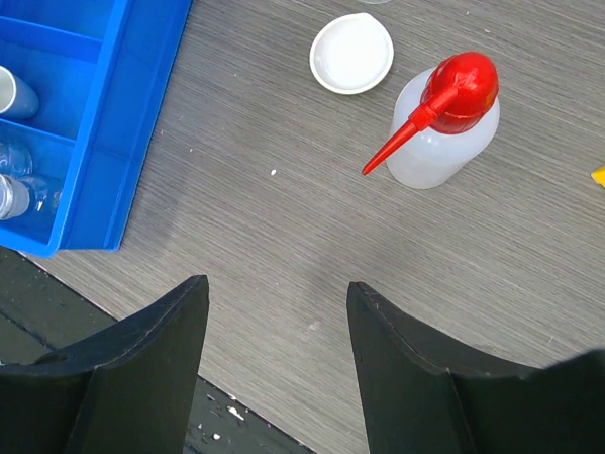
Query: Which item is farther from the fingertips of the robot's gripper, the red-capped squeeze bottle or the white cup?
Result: The white cup.
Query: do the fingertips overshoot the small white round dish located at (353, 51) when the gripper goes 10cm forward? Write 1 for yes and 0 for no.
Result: 0
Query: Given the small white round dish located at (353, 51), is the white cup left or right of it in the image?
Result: Left.
